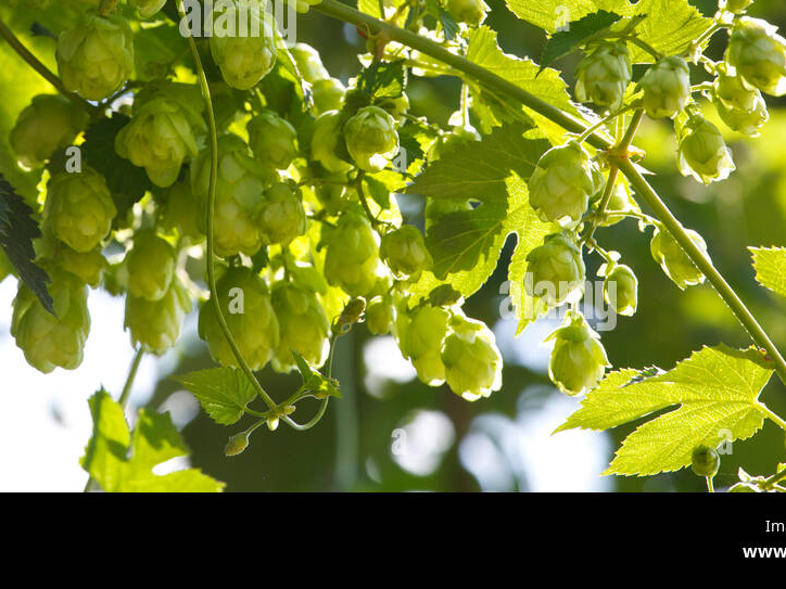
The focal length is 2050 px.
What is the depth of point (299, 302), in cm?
58.1
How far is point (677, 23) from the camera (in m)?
0.545
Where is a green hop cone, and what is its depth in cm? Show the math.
Location: (50, 327)
Endpoints: (43, 372), (63, 270)
Size in pixels = √((63 - 43)² + (372 - 270)²) = 104 px
True size ≈ 2.9 cm
Depth = focal length × true size / size in pixels = 2050 × 2.9 / 104 = 57.2 cm
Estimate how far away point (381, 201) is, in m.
0.579
